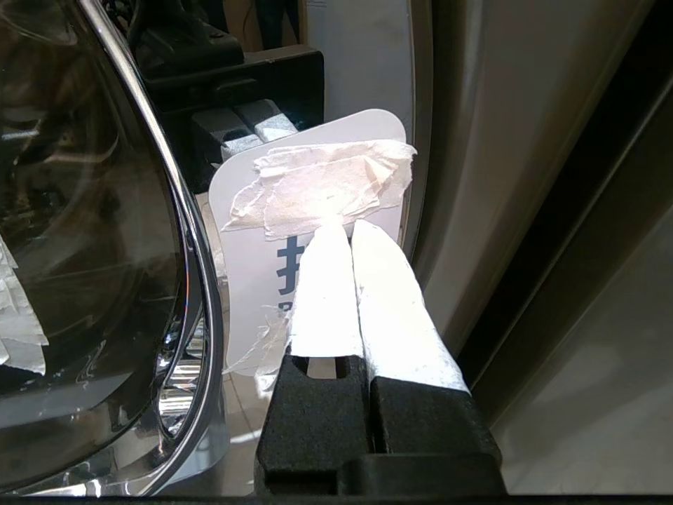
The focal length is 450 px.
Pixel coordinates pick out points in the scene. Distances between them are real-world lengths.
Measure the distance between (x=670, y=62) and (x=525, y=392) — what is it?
182 mm

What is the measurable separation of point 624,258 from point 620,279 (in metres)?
0.01

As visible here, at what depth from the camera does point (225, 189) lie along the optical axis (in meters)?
0.11

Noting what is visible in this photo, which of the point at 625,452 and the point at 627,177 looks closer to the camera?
the point at 627,177

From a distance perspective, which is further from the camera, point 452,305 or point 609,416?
point 609,416

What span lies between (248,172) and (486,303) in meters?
0.16

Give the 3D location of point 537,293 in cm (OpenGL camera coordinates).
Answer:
(10.0, -2.1, -23.3)

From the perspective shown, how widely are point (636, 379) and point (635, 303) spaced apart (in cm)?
5.1

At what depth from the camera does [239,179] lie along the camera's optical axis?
0.11 metres

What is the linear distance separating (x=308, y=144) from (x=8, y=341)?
5.21 inches

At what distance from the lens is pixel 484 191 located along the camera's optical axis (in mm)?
147

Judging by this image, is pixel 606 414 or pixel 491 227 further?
pixel 606 414

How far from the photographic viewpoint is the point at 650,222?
179 millimetres

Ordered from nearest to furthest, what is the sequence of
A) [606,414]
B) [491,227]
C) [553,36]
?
[553,36] → [491,227] → [606,414]

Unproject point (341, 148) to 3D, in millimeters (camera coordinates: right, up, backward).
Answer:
(1, 26, -113)

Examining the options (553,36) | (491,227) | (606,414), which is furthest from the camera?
(606,414)

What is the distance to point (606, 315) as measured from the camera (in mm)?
211

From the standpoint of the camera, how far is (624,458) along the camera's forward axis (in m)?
0.28

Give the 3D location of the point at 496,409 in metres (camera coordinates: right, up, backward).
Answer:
(0.099, -0.098, -0.286)

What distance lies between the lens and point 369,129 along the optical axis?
115 millimetres

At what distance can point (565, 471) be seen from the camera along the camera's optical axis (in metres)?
0.30

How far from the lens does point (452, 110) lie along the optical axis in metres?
0.12
